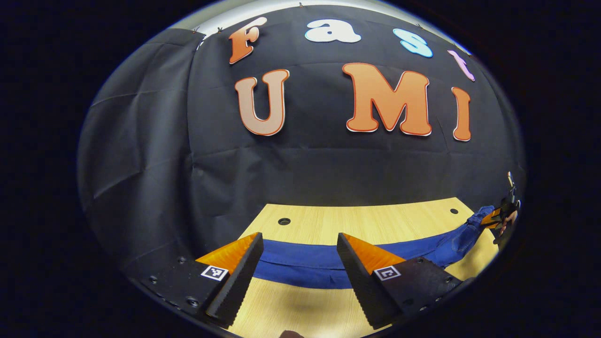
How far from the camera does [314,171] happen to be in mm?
584

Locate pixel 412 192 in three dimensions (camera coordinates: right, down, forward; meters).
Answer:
(0.521, 0.105, 0.551)

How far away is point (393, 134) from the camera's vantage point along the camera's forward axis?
456 millimetres

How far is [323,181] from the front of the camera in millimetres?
602

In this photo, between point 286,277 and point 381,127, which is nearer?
point 286,277

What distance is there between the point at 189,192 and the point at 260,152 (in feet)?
1.48

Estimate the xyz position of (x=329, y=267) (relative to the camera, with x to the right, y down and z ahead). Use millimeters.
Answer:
(72, 273, 303)

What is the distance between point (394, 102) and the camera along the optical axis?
0.39 m

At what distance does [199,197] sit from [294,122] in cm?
62.0

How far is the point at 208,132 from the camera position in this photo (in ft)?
1.82

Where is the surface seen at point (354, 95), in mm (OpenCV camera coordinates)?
(178, -291, 418)

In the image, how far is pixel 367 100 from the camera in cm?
41.5

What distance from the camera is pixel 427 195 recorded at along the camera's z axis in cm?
53.8

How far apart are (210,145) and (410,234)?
0.90 meters

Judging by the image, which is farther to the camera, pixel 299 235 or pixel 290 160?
pixel 290 160

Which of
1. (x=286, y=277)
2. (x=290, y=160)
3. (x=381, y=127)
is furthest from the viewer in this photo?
(x=290, y=160)

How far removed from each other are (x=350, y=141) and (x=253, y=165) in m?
0.41

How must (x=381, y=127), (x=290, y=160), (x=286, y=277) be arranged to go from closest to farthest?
(x=286, y=277)
(x=381, y=127)
(x=290, y=160)

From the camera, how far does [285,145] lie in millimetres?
555

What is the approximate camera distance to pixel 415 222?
0.43 m

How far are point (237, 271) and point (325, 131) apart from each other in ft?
1.67

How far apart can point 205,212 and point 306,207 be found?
53.1 cm
